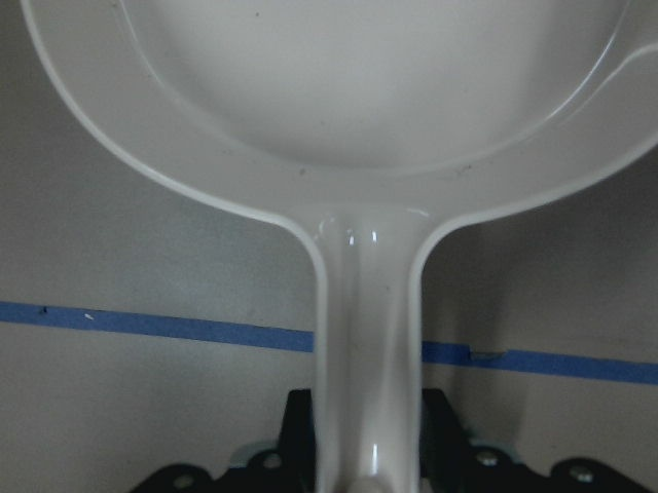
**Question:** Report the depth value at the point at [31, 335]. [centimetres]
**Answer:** 21.6 cm

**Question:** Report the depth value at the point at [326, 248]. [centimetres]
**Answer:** 14.5 cm

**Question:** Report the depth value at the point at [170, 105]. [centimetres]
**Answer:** 17.9 cm

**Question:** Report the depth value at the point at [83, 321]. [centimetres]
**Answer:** 21.4 cm

